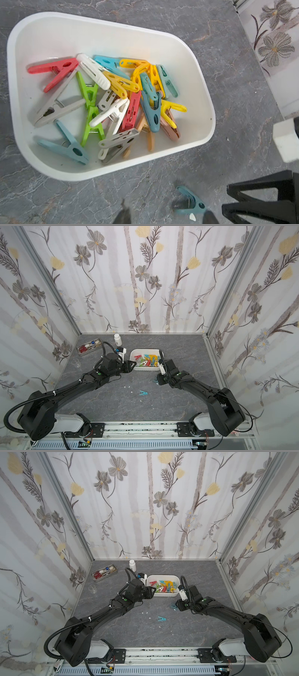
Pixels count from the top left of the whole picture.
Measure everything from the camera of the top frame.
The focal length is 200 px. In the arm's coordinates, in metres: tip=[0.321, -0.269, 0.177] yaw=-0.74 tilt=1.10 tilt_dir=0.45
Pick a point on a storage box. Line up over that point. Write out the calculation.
Storage box: pixel (16, 48)
Going straight down, the gripper lands at: (72, 221)
Gap right in the picture ≈ -0.090 m
Gap up in the picture ≈ 0.129 m
Picture right, in the arm's axes = (cos(yaw), sin(yaw)) = (cos(-0.74), sin(-0.74)) = (0.738, -0.674)
Picture up, in the arm's axes = (-sin(yaw), cos(yaw)) = (0.674, 0.738)
Move = gap right * picture right + gap up * picture up = -0.090 * (0.738, -0.674) + 0.129 * (0.674, 0.738) = (0.021, 0.156) m
New position = tip + move = (0.321, -0.269) + (0.021, 0.156) = (0.342, -0.113) m
Distance to move = sqrt(0.021^2 + 0.156^2) = 0.157 m
Already lined up (within 0.02 m)? 0.157 >= 0.02, so no
